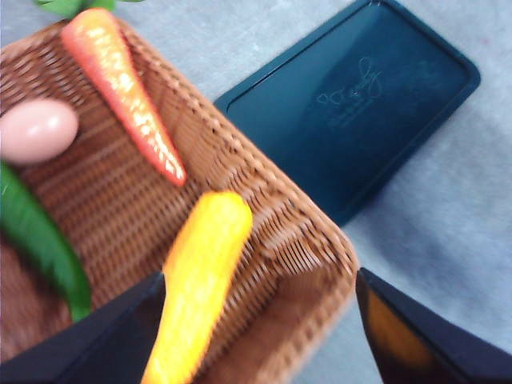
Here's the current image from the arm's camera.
**Question:** Forward gap along the approach axis between gripper tips and the corn? (in cm) Round it. Return JSON.
**Answer:** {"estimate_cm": 9}

**Question:** Which is more near to the fingers, the basket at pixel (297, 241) or the orange carrot? Return JSON.
**Answer:** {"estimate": "basket"}

**Question:** Given the gripper's current pointing direction, how far ahead of the fingertips is the long green vegetable? (in cm) Round it. Return JSON.
**Answer:** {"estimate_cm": 11}

**Question:** sideways offset the corn vs gripper
(in cm) Round it. Return JSON. Use signs: + is right.
**Answer:** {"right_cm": -4}

